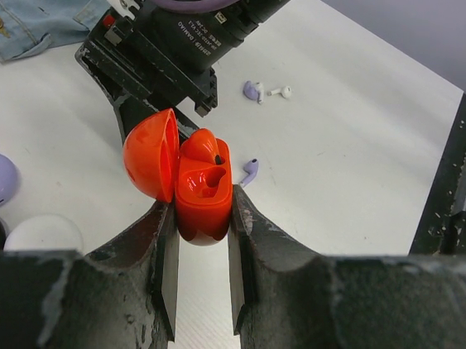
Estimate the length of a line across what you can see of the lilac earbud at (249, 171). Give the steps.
True size ≈ 2.7 cm
Opposite edges: (246, 185), (253, 159)
Size in pixels = √((253 - 246)² + (185 - 159)²) = 27 px
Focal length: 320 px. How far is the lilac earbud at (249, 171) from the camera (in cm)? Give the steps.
Depth = focal length · true size / size in pixels = 320 · 2.7 / 27 = 32.0 cm
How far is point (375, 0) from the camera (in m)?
0.654
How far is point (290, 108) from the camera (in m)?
0.414
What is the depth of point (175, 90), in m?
0.227
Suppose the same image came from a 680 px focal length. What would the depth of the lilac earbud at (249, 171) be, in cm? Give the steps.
Depth = focal length · true size / size in pixels = 680 · 2.7 / 27 = 68.0 cm
